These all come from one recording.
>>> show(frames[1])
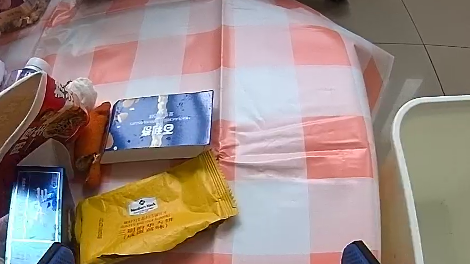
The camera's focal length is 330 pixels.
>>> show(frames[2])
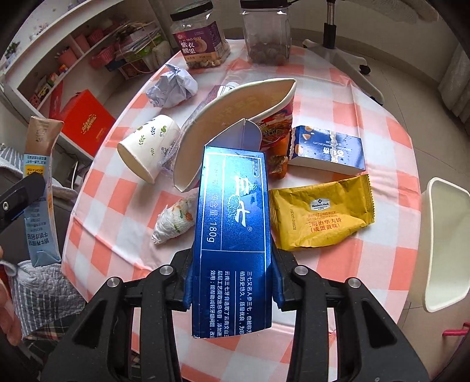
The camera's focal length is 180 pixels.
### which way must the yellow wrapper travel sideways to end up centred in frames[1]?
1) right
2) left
1

